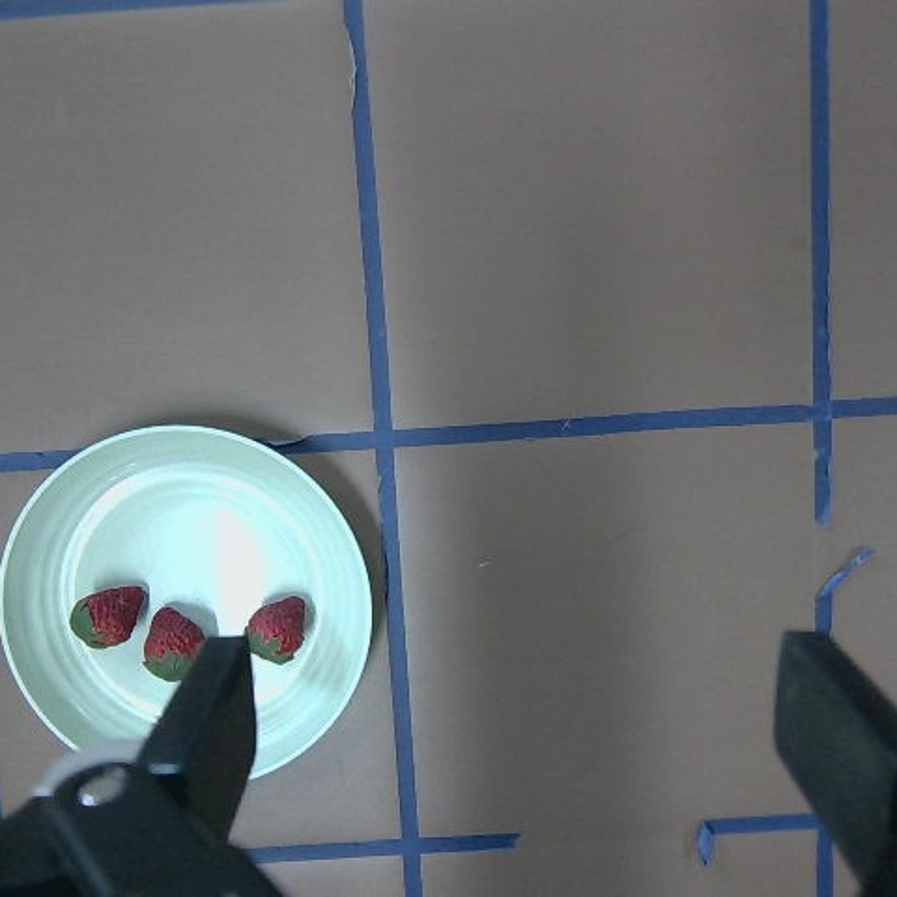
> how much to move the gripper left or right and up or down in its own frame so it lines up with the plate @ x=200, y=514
left 6.0 in, down 2.5 in
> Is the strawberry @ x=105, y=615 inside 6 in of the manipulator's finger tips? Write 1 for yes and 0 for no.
0
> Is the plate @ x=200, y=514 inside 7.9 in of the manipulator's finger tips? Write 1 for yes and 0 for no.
0
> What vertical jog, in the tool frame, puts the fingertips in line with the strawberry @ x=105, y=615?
down 4.3 in
